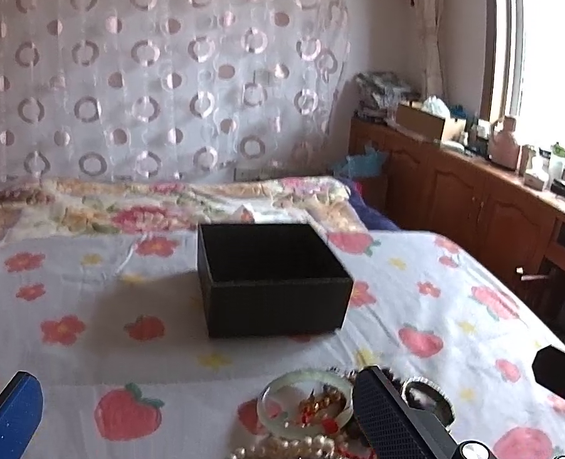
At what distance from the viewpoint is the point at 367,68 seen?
230.3 centimetres

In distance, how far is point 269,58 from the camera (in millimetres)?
2066

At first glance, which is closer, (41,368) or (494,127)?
(41,368)

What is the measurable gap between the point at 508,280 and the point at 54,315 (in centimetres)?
155.3

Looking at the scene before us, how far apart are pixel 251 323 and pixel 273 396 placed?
7.0cm

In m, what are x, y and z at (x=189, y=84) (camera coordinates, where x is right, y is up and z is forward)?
(-0.481, 0.809, 1.983)

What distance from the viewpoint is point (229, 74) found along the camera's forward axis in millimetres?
2038

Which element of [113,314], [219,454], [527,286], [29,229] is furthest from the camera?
[527,286]

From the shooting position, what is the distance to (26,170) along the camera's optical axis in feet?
5.935

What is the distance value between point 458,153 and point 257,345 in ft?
5.584

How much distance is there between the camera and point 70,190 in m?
1.252

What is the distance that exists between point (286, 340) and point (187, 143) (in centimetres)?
195.1

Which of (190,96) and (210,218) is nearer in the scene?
(210,218)

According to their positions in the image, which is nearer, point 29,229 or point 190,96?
point 29,229

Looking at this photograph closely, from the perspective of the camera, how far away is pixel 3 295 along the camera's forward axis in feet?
1.062

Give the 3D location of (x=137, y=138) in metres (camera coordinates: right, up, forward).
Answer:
(-0.782, 0.521, 1.995)

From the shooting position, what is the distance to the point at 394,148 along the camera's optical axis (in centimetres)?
204.3

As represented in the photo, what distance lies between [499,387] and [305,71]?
2137 mm

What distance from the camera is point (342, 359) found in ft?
1.051

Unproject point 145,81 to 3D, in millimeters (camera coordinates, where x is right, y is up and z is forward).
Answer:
(-700, 820, 1890)

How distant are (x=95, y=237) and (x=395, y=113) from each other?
1.983 metres

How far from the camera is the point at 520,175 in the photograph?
4.989 feet

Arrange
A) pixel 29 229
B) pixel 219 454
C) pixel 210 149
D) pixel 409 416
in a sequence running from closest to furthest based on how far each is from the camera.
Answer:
pixel 409 416 → pixel 219 454 → pixel 29 229 → pixel 210 149
